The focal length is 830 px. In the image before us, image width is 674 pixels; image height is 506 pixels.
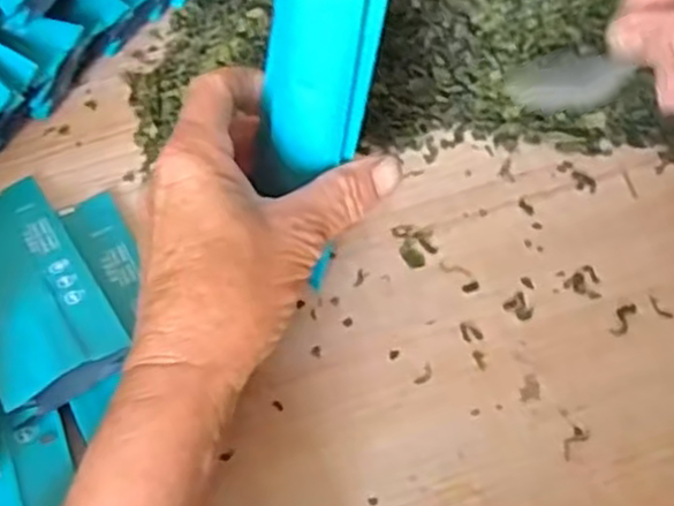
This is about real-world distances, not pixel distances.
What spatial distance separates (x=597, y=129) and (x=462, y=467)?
18.9 centimetres

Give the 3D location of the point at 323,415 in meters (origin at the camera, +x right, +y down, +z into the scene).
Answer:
(-0.006, 0.064, 0.335)

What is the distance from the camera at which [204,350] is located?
264 mm

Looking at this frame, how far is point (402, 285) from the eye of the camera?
1.223 ft

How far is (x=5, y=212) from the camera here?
14.89 inches

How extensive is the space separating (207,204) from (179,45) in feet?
0.68

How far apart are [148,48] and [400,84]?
0.496 ft

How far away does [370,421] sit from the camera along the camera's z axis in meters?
0.33

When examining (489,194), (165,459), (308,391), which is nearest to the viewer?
(165,459)

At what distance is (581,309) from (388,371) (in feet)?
0.28

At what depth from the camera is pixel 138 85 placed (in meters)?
0.45

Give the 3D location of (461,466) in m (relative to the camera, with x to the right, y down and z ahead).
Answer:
(0.045, 0.079, 0.326)

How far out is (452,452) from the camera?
0.33 metres

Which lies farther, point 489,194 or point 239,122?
point 489,194

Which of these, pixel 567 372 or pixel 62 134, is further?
pixel 62 134

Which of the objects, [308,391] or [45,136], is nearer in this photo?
[308,391]

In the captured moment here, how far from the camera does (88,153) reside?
0.42 meters

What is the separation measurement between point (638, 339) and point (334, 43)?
17.6cm

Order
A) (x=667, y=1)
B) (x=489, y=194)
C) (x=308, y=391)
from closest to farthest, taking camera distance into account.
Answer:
1. (x=667, y=1)
2. (x=308, y=391)
3. (x=489, y=194)

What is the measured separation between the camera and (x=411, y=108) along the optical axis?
16.76 inches

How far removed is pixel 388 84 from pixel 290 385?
167mm

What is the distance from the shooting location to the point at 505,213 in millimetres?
396

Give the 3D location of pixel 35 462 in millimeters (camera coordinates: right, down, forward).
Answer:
(-114, 79, 307)
